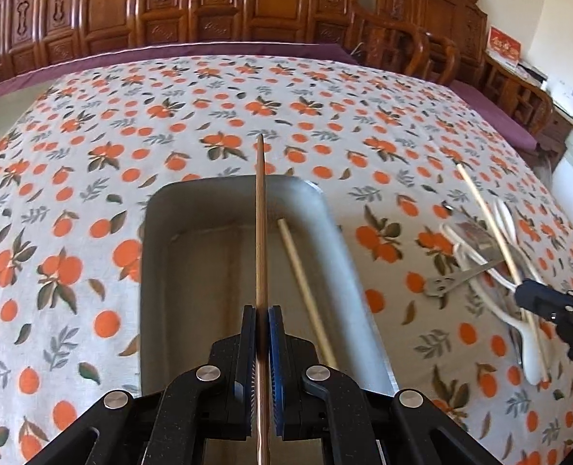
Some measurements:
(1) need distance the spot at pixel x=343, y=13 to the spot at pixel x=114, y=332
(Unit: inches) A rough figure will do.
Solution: 55 inches
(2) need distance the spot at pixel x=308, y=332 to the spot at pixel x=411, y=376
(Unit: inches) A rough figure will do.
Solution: 3 inches
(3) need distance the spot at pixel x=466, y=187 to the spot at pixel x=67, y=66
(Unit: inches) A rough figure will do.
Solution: 53 inches
